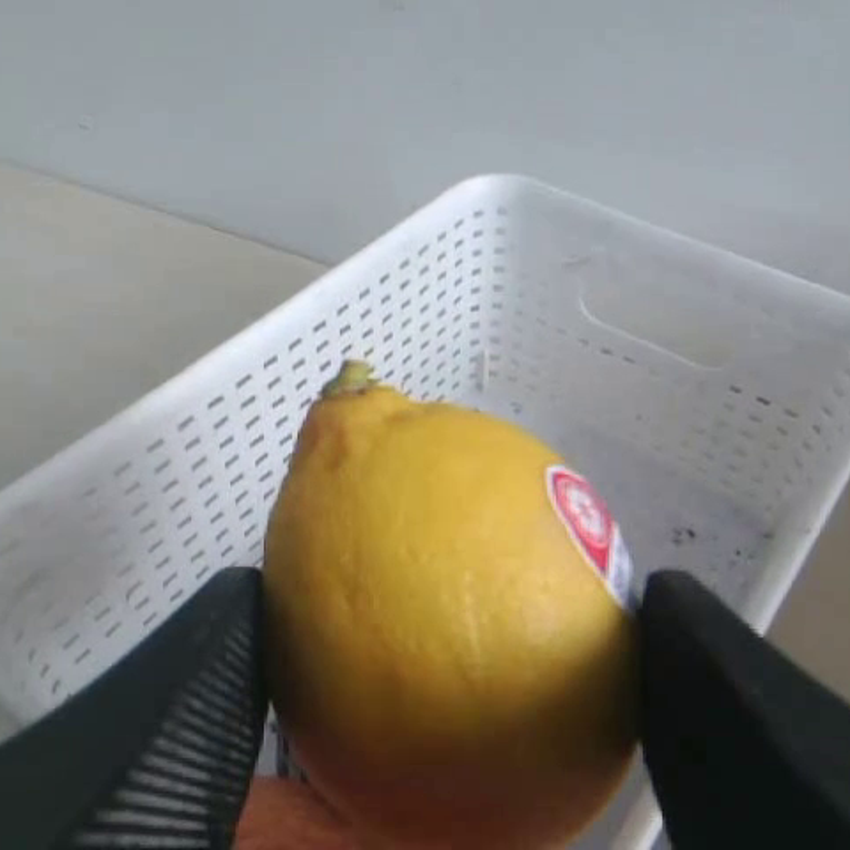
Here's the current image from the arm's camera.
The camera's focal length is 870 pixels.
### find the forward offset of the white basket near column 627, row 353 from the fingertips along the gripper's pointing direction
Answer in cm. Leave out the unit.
18.3

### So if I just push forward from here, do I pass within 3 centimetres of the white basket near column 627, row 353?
nope

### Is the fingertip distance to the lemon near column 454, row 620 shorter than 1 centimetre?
nope

